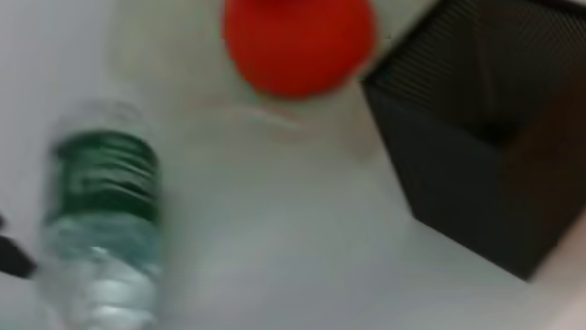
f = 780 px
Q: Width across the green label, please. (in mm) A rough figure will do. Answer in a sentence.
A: That'd be about 53 millimeters.
